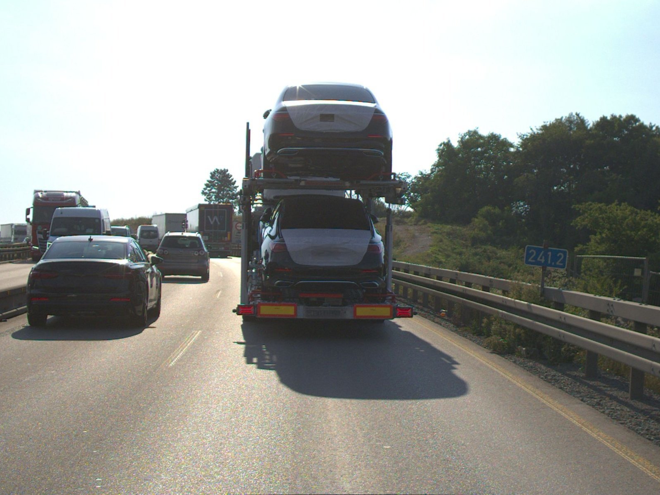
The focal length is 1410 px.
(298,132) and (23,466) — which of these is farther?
(298,132)

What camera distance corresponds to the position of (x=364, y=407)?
40.9ft

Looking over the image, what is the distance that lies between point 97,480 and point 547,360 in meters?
9.74

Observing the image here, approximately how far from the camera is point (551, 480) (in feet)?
29.0

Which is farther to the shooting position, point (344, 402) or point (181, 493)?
point (344, 402)

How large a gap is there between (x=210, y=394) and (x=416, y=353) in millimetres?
5191

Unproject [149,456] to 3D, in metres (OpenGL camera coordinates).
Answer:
(-1.22, -1.41, -9.61)

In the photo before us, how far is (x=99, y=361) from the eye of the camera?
1649 centimetres

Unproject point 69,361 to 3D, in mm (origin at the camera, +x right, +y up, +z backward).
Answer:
(-3018, -1304, -16370)

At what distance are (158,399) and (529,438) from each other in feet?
12.0

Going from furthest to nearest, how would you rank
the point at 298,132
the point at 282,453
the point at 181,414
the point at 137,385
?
the point at 298,132 → the point at 137,385 → the point at 181,414 → the point at 282,453

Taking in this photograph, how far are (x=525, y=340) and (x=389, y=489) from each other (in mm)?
10396

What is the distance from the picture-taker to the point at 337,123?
19606 millimetres

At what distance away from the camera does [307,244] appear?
19.6 meters

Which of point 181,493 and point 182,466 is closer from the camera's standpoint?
point 181,493

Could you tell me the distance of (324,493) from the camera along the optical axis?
837 cm

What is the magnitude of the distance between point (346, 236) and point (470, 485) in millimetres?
11413

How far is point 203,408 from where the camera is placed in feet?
39.9

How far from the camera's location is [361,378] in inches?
589

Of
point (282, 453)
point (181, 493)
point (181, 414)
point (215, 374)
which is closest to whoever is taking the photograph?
point (181, 493)

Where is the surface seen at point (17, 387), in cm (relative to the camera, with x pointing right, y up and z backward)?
(-301, -134, -1363)

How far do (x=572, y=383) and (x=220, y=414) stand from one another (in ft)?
14.6

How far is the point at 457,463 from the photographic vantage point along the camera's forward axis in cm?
945
